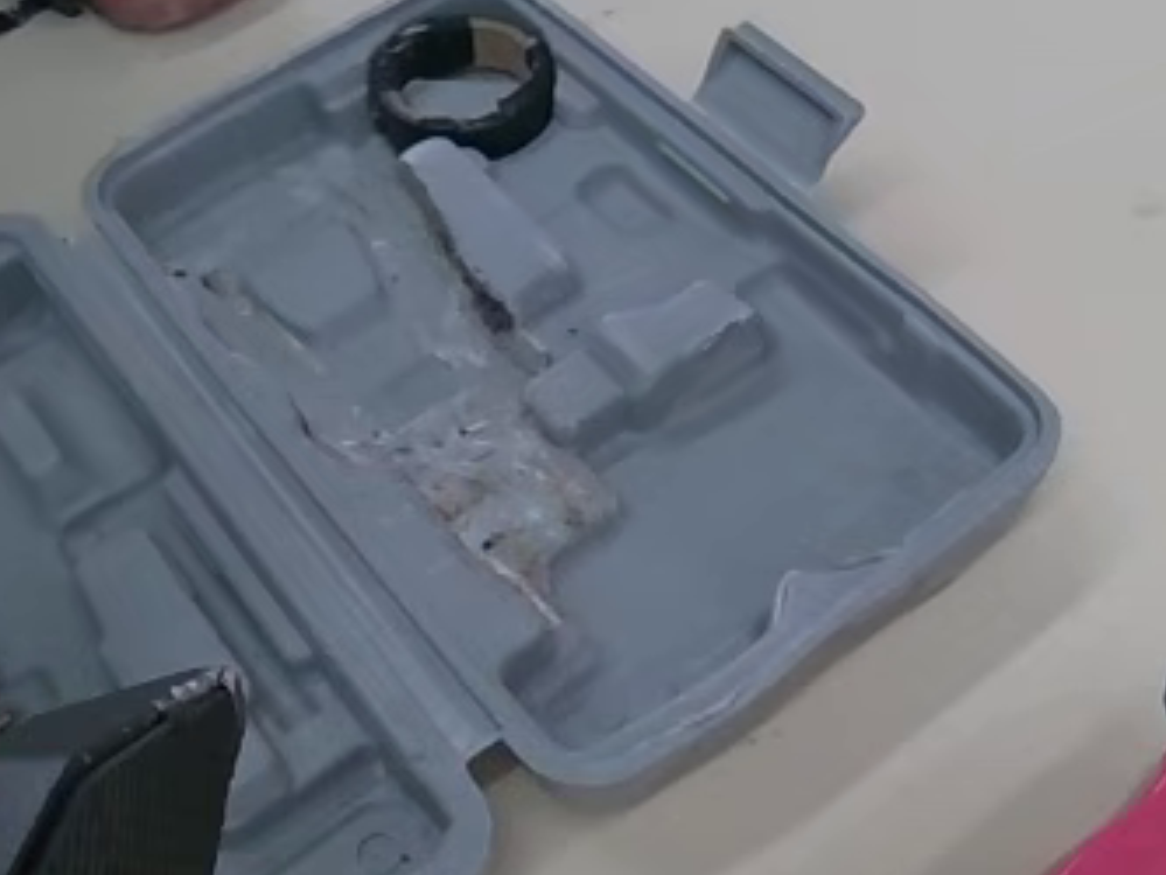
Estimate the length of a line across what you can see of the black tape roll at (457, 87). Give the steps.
True span: about 4.4 cm
Opposite edges: (369, 87), (554, 87)
Span in pixels = 554 - 369 = 185 px
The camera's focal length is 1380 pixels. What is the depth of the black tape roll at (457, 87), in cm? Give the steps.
Depth = focal length * true span / span in pixels = 1380 * 4.4 / 185 = 32.8 cm
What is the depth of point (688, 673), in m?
0.24
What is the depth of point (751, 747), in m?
0.24
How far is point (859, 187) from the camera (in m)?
0.32
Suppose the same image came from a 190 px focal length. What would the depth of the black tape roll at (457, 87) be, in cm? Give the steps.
Depth = focal length * true span / span in pixels = 190 * 4.4 / 185 = 4.5 cm
